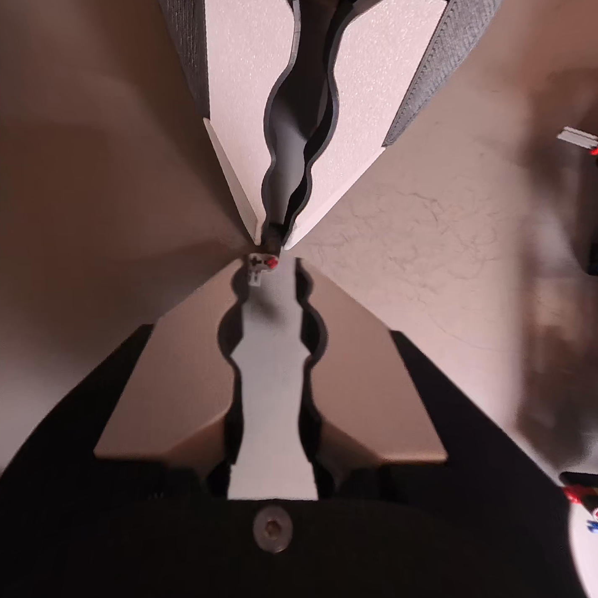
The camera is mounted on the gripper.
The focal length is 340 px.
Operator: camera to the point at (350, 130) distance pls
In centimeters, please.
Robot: Close to 11.3 centimeters.
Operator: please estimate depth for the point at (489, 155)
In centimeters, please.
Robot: 17.5 centimeters, roughly.
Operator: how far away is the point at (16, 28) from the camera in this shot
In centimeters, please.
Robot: The camera is 14.7 centimeters from the point at (16, 28).
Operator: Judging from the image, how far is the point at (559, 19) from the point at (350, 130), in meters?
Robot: I'd say 0.146 meters.
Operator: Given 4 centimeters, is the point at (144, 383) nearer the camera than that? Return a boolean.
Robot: false
